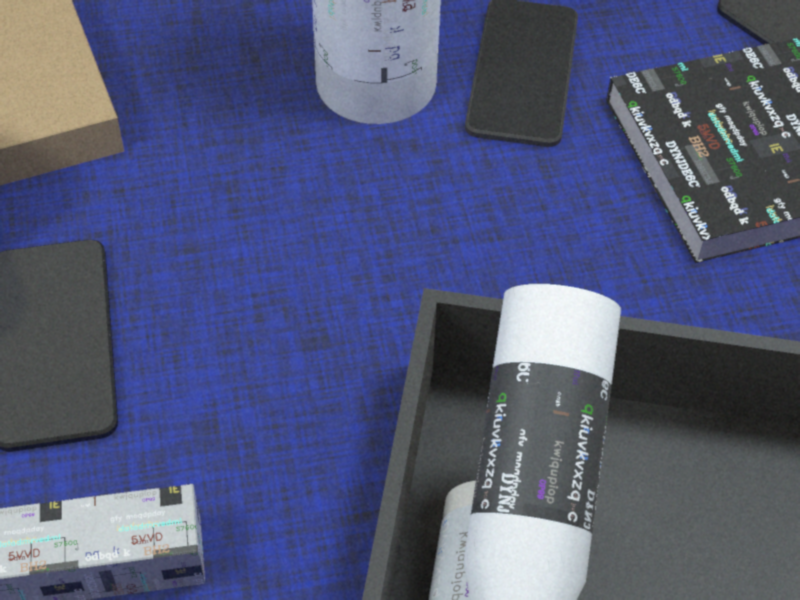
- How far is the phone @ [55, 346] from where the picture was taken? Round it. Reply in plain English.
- The phone @ [55, 346] sits 86 centimetres from the camera.
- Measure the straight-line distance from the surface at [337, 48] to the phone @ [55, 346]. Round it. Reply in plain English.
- The distance from the surface at [337, 48] to the phone @ [55, 346] is 28 centimetres.
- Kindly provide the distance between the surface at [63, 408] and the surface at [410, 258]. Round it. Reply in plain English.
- Taking depth into account, the surface at [63, 408] and the surface at [410, 258] are 24 centimetres apart.
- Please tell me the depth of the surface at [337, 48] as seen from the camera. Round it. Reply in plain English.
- From the viewpoint of this photo, the surface at [337, 48] is 95 centimetres away.
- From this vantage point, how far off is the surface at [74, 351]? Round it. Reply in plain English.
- The surface at [74, 351] appears at a camera distance of 86 centimetres.
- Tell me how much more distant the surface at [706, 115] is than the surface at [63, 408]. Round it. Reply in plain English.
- Behind the surface at [63, 408], at a greater camera distance, sits the surface at [706, 115], by 13 centimetres.
